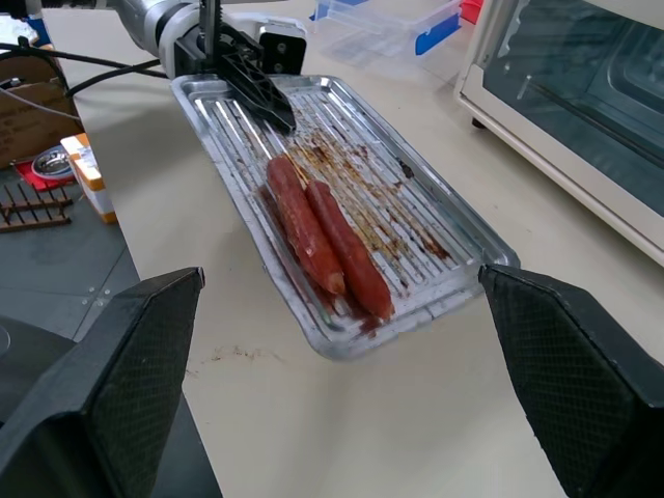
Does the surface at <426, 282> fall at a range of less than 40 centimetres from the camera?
Yes.
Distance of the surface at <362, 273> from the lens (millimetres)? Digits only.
195
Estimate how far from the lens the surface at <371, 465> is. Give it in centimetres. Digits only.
19.4
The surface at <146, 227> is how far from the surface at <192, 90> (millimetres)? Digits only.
101
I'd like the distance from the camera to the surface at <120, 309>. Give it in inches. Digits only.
2.8
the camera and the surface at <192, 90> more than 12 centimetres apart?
Yes.
